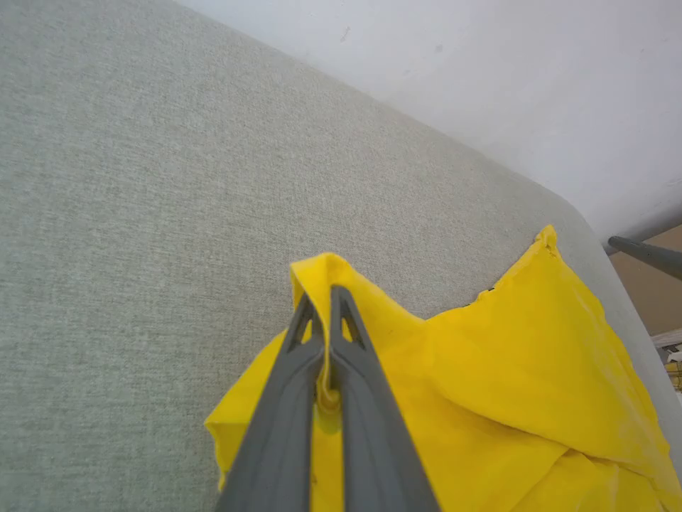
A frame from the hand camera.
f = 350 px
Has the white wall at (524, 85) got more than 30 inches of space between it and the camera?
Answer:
nope
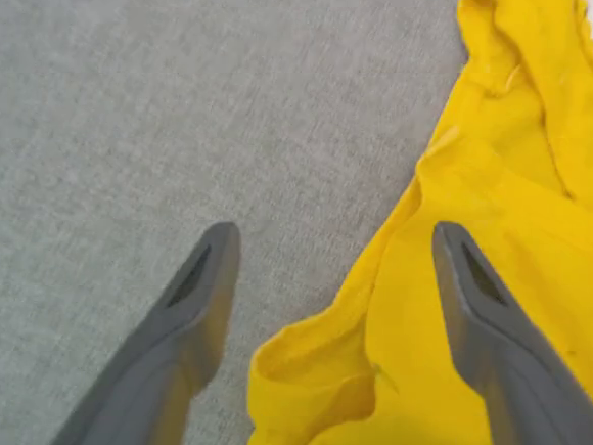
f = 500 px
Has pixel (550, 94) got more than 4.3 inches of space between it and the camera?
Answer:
yep
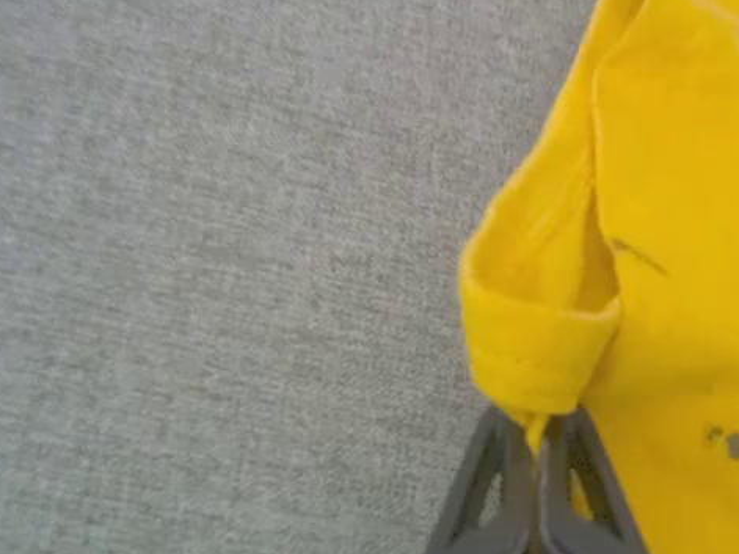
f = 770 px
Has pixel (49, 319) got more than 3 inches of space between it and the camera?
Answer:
yep
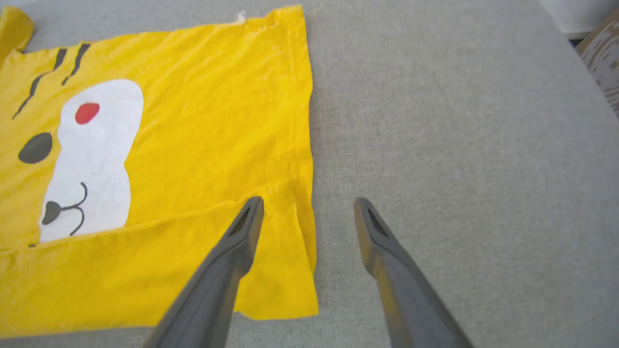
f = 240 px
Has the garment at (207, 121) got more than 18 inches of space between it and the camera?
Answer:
nope
